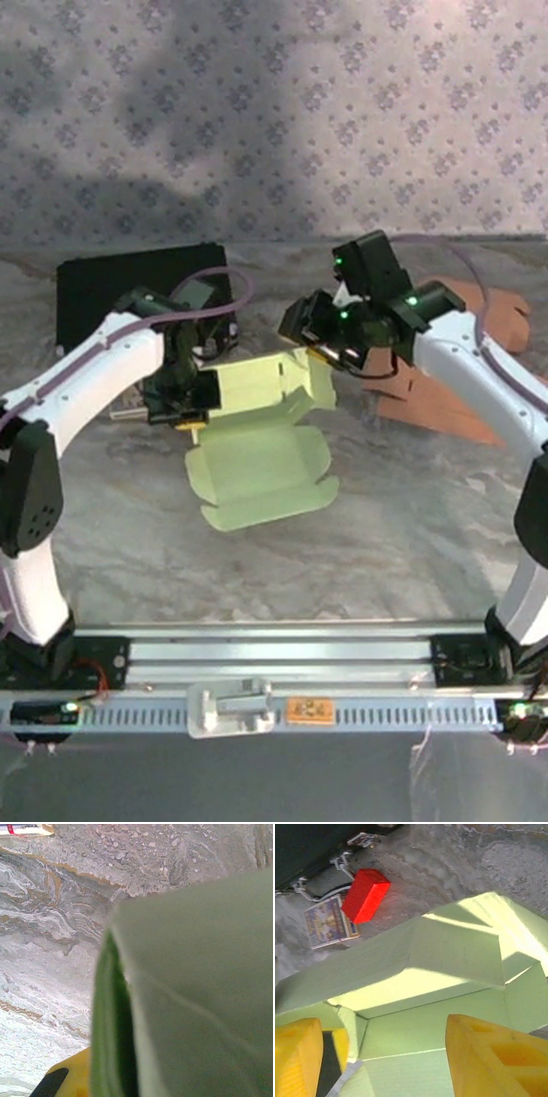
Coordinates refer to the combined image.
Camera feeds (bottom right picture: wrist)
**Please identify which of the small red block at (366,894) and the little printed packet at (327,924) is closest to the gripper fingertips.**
The small red block.

